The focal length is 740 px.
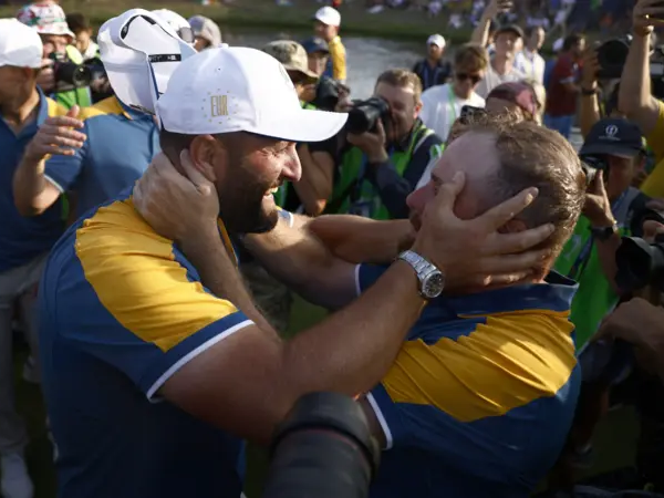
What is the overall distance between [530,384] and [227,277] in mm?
610

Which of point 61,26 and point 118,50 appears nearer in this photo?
point 118,50

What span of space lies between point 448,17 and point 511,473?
2692cm

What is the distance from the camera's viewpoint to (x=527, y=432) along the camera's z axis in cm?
136

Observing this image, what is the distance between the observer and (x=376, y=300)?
1.34 metres

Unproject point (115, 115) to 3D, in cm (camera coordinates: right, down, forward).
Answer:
(-93, -57, 320)

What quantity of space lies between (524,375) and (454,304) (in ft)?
0.66

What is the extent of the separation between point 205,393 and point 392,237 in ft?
3.06

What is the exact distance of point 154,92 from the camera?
2.08 m

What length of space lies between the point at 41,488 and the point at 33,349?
2.32 feet

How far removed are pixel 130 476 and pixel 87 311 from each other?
370 millimetres

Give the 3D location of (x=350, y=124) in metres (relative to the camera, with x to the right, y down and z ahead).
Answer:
(0.09, -0.59, 3.51)

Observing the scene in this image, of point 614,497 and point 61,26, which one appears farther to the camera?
point 61,26

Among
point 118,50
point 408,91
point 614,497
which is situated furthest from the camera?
point 408,91

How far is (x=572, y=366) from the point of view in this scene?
145 centimetres

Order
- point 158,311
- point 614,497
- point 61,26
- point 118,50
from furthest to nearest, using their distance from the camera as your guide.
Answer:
point 61,26 > point 118,50 > point 614,497 > point 158,311

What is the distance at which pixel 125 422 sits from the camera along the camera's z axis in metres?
1.43

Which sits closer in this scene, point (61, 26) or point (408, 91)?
point (408, 91)

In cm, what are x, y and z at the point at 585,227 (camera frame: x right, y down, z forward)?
(99, -8, 289)

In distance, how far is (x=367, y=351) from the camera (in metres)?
1.29

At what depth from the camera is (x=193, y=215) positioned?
1.44 m

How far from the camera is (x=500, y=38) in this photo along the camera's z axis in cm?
704

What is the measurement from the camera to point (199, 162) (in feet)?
4.92
